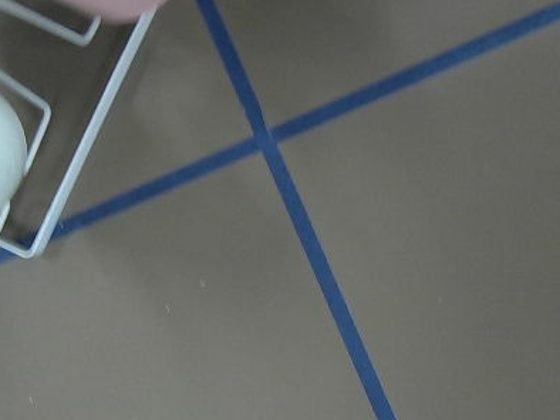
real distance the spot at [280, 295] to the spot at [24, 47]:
20.4 cm.
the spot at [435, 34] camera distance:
39.2 cm.
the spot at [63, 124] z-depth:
37.4 cm.
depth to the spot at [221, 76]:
38.2 cm.
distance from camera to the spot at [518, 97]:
39.6 cm.
